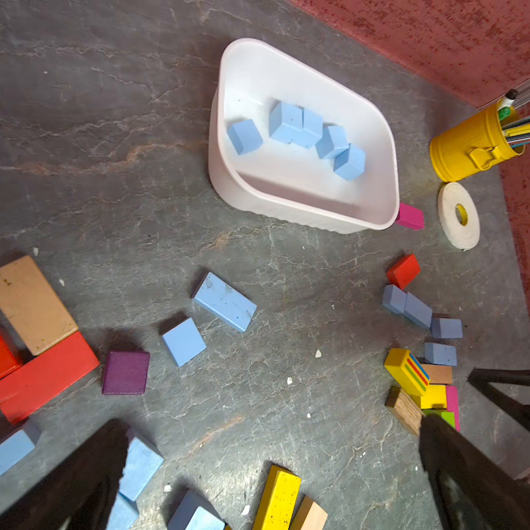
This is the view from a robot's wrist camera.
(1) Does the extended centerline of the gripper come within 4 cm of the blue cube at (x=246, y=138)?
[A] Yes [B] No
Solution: [B] No
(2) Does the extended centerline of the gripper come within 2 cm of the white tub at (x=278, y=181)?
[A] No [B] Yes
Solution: [B] Yes
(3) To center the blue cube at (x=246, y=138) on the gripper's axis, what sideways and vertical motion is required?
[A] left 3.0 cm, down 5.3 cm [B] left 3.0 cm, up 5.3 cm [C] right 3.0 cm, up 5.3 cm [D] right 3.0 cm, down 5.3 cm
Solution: [B] left 3.0 cm, up 5.3 cm
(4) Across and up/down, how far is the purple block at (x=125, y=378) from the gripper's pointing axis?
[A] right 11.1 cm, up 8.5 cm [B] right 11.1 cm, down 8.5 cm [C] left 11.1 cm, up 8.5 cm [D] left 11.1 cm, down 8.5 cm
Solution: [D] left 11.1 cm, down 8.5 cm
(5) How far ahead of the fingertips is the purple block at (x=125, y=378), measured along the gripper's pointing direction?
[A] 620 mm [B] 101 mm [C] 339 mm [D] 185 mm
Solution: [B] 101 mm
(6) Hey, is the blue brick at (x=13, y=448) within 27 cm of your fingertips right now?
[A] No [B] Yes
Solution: [B] Yes
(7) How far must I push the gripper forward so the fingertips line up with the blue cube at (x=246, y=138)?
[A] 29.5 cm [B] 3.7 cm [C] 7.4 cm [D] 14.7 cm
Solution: [A] 29.5 cm
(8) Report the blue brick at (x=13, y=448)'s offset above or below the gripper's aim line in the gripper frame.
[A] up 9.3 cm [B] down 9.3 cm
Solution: [B] down 9.3 cm
